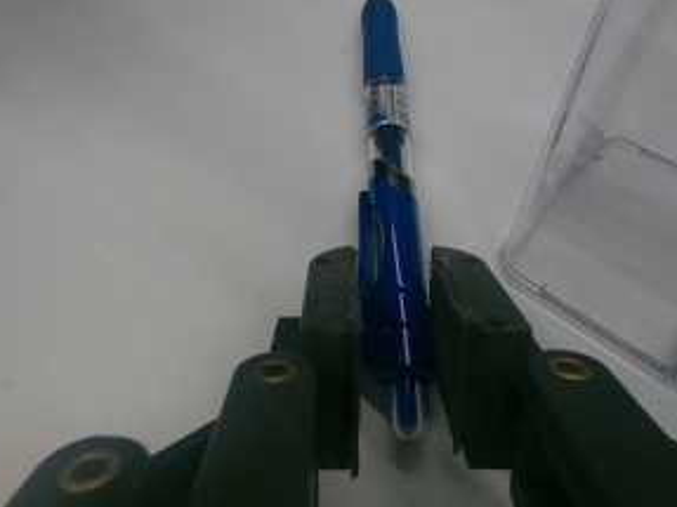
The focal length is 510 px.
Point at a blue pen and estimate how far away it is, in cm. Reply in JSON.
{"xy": [388, 215], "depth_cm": 10.0}
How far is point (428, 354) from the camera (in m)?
0.087
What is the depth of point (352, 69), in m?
0.157
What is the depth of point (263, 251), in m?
0.124
